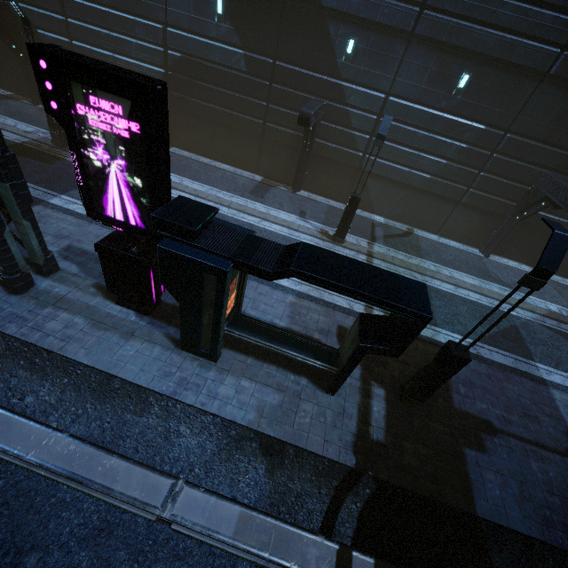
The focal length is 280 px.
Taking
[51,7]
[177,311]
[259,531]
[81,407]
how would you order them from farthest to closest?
[51,7] > [177,311] > [81,407] > [259,531]

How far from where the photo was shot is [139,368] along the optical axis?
24.1ft

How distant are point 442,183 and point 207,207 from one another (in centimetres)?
1452

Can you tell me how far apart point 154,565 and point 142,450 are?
2179mm

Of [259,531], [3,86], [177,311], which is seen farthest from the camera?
[3,86]

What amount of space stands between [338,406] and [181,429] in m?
4.14

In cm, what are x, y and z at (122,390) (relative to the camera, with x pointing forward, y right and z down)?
(718, -409, 268)

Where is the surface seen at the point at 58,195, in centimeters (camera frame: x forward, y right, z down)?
(1196, -951, -372)

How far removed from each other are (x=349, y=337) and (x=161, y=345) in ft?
17.0

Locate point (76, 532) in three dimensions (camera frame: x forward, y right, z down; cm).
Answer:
(573, -418, 502)

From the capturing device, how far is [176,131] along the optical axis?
1803 cm

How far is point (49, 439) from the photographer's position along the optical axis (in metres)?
6.14

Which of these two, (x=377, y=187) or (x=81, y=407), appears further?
(x=377, y=187)

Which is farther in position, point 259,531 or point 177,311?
point 177,311

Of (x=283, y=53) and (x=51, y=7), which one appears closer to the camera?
(x=283, y=53)

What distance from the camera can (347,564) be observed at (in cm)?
574

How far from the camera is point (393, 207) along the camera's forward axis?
17391mm

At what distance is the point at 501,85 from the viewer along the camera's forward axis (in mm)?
12898

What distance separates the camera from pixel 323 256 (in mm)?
6203

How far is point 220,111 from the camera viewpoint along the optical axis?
16.4m

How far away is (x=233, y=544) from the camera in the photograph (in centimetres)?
559

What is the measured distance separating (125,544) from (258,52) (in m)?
19.5

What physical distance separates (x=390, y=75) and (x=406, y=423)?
15.2m
